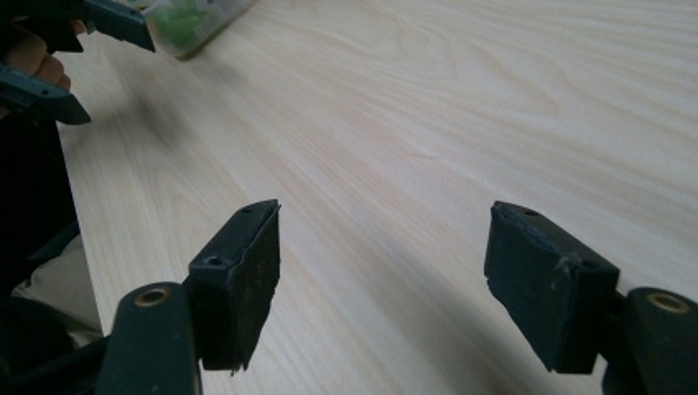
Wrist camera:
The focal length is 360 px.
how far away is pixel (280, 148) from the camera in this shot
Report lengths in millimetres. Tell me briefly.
Pixel (280, 148) appears at a camera distance of 217 mm.
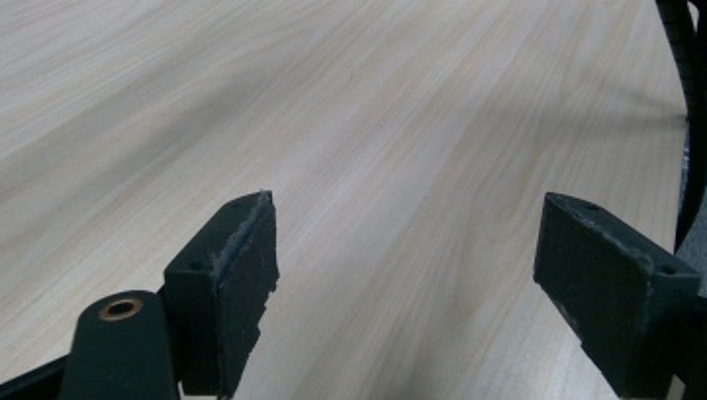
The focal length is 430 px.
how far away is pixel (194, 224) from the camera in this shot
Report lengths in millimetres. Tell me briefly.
Pixel (194, 224) appears at a camera distance of 186 mm.
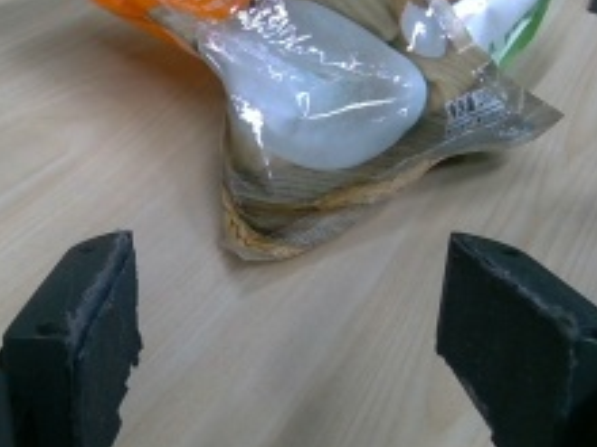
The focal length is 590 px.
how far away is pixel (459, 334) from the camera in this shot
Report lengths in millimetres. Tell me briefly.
Pixel (459, 334) appears at a camera distance of 100 mm.
